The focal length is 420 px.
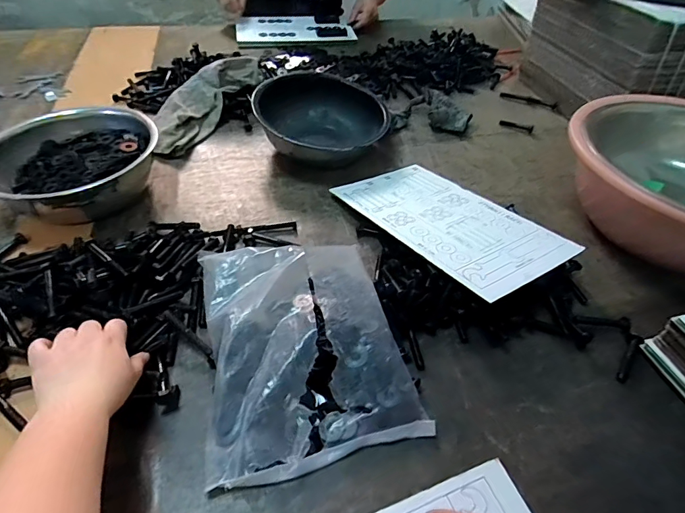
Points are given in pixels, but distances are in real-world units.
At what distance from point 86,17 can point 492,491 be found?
8.290 ft

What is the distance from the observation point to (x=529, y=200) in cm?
70.9

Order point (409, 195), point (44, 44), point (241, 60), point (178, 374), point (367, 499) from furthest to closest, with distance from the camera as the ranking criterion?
point (44, 44), point (241, 60), point (409, 195), point (178, 374), point (367, 499)

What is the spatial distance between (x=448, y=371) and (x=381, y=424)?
10.9 cm

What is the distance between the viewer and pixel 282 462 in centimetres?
38.8

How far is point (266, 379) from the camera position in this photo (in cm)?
42.1

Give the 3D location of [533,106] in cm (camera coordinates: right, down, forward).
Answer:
(44.0, -34.4, 96.7)

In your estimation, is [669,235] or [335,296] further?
[669,235]

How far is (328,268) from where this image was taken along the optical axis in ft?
1.672

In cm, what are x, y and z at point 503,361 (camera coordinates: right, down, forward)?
(19.0, 12.4, 50.0)

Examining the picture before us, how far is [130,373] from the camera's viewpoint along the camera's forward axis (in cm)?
39.3

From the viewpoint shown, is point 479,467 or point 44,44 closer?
point 479,467

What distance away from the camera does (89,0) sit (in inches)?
77.89

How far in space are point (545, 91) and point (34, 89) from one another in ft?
3.830

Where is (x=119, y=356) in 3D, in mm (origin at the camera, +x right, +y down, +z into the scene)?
(-206, 93, 391)

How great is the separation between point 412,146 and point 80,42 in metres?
0.976

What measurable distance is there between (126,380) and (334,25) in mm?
1208

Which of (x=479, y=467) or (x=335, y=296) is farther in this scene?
(x=335, y=296)

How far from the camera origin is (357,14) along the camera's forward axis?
1267 mm

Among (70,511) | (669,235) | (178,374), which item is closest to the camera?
(70,511)

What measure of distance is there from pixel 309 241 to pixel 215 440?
304 mm

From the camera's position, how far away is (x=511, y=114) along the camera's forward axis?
991 mm

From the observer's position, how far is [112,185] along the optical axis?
614 millimetres
